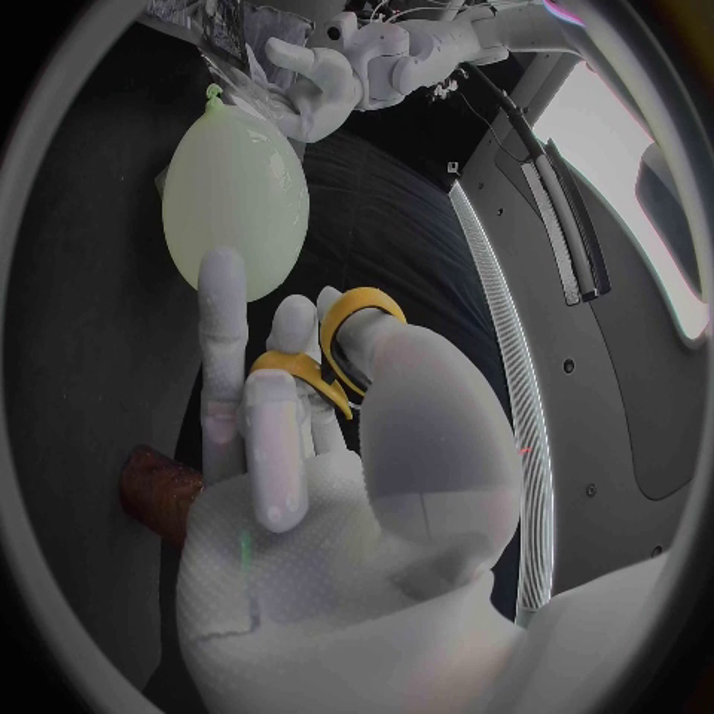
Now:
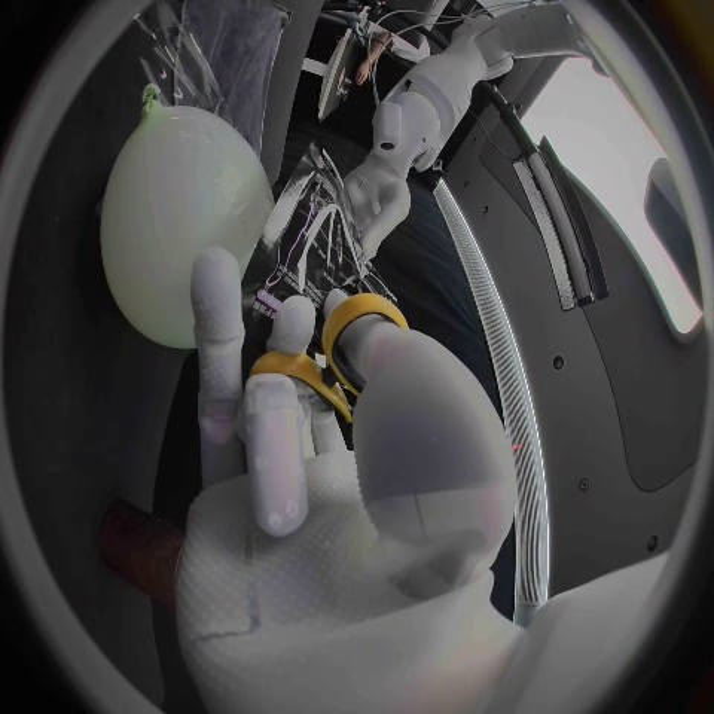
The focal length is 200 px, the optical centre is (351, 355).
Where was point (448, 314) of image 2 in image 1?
[460, 314]
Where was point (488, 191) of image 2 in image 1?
[502, 194]
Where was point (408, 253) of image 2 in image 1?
[422, 253]
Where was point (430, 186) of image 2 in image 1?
[445, 188]
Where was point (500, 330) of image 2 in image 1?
[512, 333]
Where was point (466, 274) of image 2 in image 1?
[479, 276]
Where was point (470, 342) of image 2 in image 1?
[483, 344]
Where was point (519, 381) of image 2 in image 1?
[530, 383]
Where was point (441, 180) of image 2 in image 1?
[455, 182]
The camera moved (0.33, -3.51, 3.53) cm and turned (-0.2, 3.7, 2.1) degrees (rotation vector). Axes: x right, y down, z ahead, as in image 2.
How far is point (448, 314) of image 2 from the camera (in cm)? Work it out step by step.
Match in image 1: (460, 314)
Lens distortion: too large to triangulate
Depth ≈ 135.3 cm
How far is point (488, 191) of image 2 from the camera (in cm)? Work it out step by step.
Match in image 1: (502, 194)
Lens distortion: too large to triangulate
Depth ≈ 147.5 cm
